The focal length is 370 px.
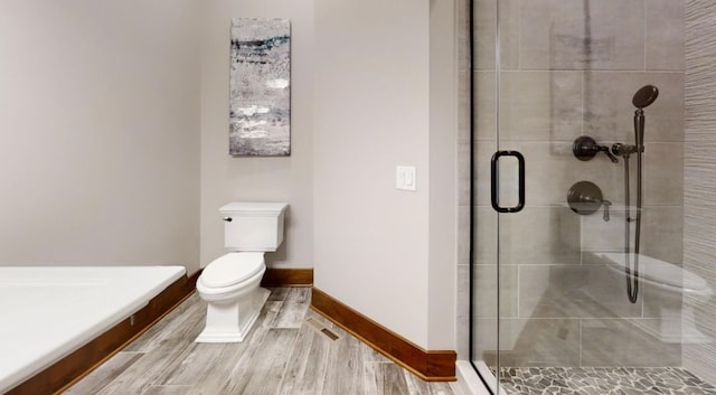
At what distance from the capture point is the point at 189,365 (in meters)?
1.94

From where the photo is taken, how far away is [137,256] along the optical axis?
1779 mm

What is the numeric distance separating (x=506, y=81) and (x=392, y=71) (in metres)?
0.62

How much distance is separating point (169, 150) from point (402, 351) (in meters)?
1.95

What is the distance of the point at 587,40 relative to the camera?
1471 mm

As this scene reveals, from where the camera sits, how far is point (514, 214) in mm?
1669

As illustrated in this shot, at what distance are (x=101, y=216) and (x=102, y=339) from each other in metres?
0.98

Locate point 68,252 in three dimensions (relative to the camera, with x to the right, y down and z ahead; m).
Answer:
(-1.03, 0.19, 1.30)

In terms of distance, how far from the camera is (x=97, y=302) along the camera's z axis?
0.84 metres

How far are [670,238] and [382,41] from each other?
5.36 ft

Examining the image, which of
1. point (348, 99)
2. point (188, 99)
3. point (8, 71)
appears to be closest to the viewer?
point (8, 71)

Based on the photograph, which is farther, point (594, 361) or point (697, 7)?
point (594, 361)

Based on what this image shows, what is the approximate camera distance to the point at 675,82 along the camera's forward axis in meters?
1.29

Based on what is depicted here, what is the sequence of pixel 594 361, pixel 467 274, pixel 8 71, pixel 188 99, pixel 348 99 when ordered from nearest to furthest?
pixel 8 71
pixel 594 361
pixel 467 274
pixel 348 99
pixel 188 99

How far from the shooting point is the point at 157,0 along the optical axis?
2.11 m

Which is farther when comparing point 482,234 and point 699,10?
point 482,234

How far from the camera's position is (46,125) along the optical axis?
50.3 inches

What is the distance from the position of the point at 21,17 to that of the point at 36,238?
722mm

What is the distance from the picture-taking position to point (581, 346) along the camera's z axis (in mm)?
1546

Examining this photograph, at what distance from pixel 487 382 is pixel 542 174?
98cm

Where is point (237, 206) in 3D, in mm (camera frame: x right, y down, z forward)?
(-976, 73, 2969)

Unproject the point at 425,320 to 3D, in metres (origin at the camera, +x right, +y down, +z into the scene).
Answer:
(0.34, 0.62, 1.84)

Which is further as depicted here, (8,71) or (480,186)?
(480,186)
